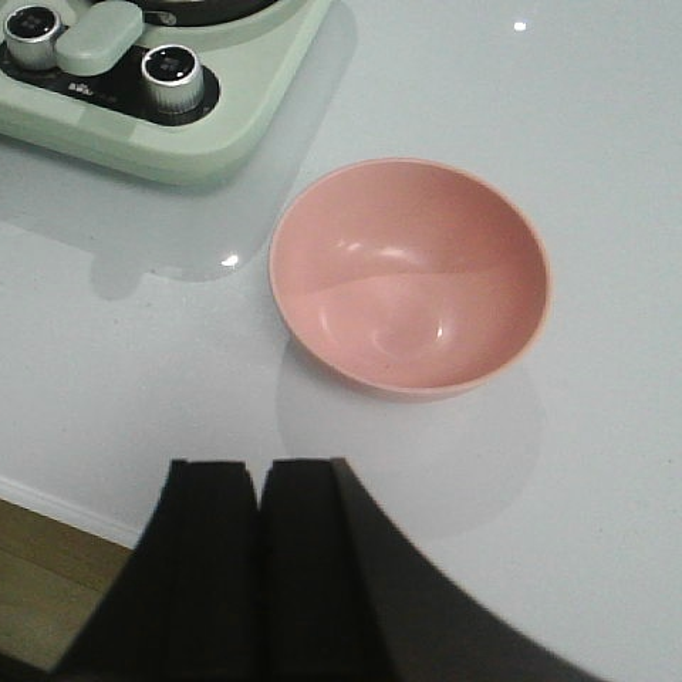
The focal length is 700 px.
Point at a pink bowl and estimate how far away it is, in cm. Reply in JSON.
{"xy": [409, 276], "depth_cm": 38.8}
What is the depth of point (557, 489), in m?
0.346
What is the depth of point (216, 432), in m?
0.363
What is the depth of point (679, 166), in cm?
44.3
